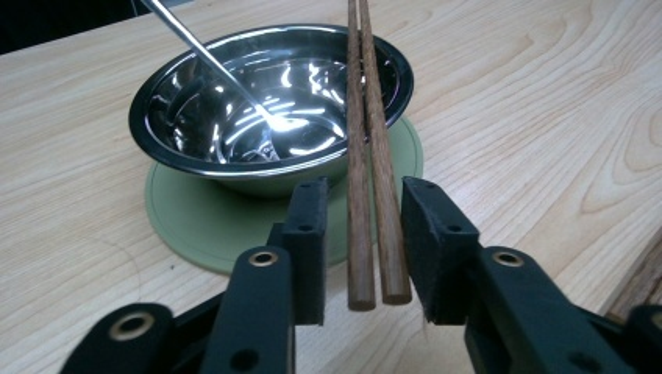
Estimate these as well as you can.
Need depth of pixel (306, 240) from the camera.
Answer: 7.5 cm.
